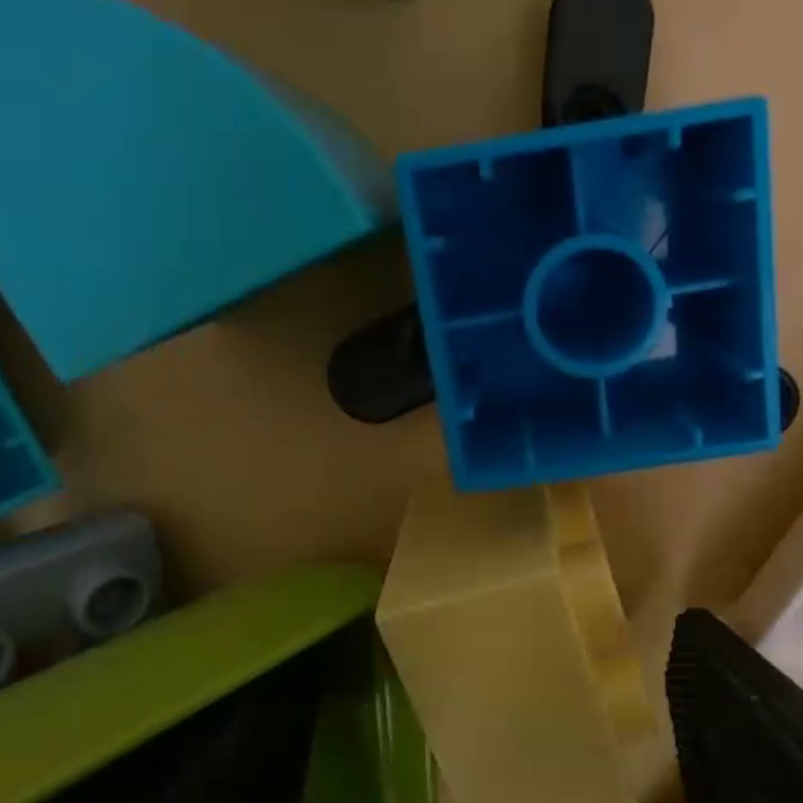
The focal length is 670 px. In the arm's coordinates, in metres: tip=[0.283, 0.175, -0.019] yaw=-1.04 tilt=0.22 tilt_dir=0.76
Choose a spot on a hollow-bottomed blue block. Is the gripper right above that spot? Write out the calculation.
Hollow-bottomed blue block: at (592, 257)
Going straight down, the gripper lands at: (496, 650)
Gap right in the picture: about 0.011 m
Gap up in the picture: about 0.055 m
Picture right, in the arm's axes = (cos(yaw), sin(yaw)) = (cos(-1.04), sin(-1.04)) = (0.506, -0.862)
Picture up, in the arm's axes = (-sin(yaw), cos(yaw)) = (0.862, 0.506)
Move = gap right * picture right + gap up * picture up = 0.011 * (0.506, -0.862) + 0.055 * (0.862, 0.506) = (0.053, 0.018) m
New position = tip + move = (0.283, 0.175) + (0.053, 0.018) = (0.336, 0.193) m
Distance to move = sqrt(0.053^2 + 0.018^2) = 0.056 m
Lined up (within 0.02 m)? 0.056 >= 0.02, so no
